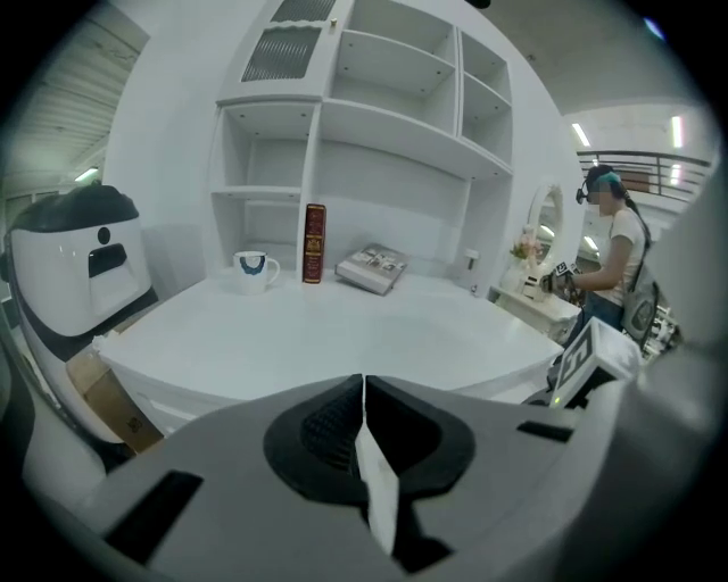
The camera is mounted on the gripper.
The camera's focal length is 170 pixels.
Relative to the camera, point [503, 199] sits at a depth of 51.5 cm.
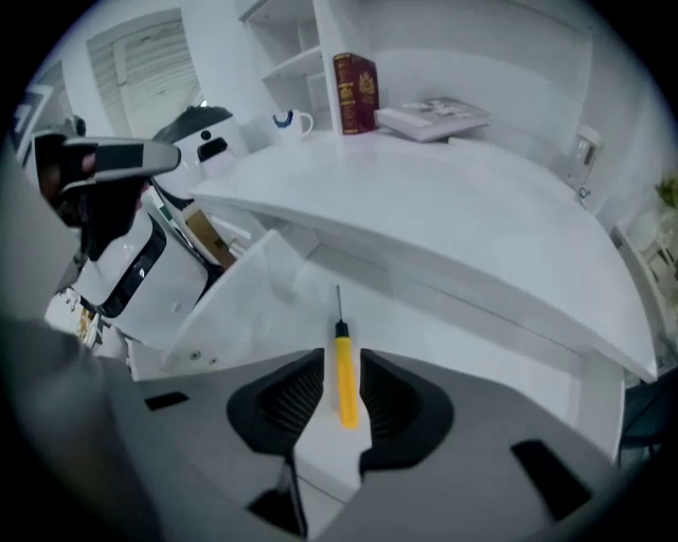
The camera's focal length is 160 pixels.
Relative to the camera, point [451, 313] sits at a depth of 18.3 cm.
